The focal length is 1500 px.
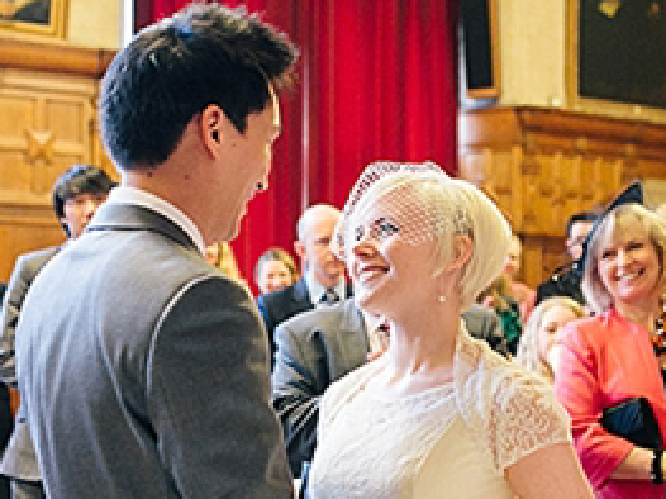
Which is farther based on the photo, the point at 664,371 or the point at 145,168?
the point at 664,371

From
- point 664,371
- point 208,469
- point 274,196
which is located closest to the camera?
point 208,469

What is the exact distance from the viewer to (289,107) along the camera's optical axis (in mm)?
11809

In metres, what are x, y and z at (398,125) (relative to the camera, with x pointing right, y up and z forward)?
(0.55, 1.02, 12.41)

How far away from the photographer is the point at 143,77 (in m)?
1.96

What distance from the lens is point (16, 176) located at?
10.00 metres

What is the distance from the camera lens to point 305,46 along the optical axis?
11918mm

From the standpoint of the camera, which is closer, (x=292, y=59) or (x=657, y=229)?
(x=292, y=59)

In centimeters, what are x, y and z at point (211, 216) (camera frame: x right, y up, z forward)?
(-16, 4, 200)

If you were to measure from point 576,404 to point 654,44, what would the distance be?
404 inches

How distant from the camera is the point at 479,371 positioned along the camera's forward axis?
2420mm

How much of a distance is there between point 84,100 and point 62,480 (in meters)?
8.61

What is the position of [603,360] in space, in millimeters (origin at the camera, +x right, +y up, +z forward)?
(709, -292, 3909)

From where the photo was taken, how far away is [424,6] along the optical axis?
1271 cm

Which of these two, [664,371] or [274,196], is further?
[274,196]

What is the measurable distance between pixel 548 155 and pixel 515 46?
0.96 m

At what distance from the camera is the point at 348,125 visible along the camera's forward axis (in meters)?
12.2

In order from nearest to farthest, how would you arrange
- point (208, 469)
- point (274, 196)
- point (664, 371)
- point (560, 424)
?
point (208, 469) < point (560, 424) < point (664, 371) < point (274, 196)

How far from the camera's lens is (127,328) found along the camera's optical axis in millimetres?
1838

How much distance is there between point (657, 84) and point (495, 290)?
22.4 feet

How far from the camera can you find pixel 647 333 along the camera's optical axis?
12.9 ft

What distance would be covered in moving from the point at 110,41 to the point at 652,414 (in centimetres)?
748

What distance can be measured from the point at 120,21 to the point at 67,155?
1.26 metres
